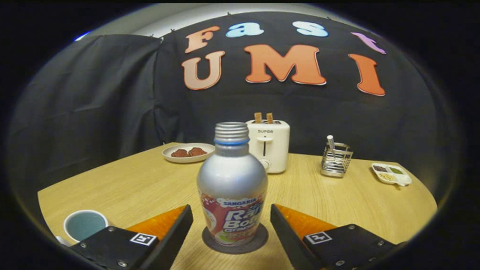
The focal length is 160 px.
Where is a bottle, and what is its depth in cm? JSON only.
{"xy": [232, 187], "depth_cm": 12.6}
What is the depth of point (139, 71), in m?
0.769
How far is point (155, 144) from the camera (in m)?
0.963
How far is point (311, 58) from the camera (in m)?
0.495
